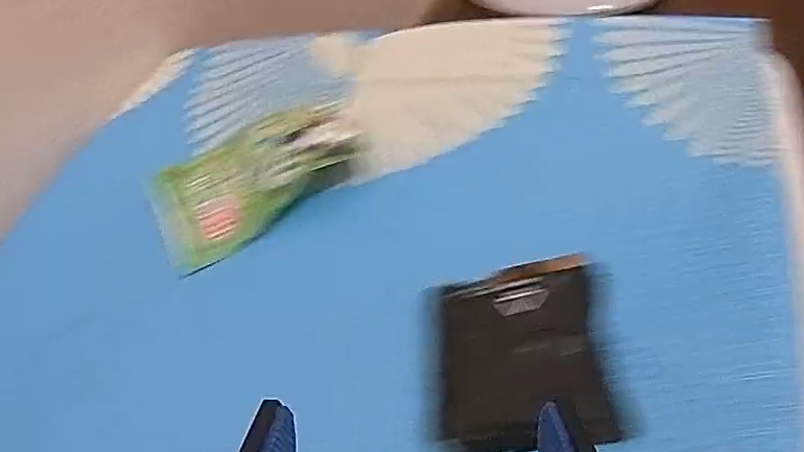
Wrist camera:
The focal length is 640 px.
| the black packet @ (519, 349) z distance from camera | 243 millimetres |
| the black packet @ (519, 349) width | 67 millimetres |
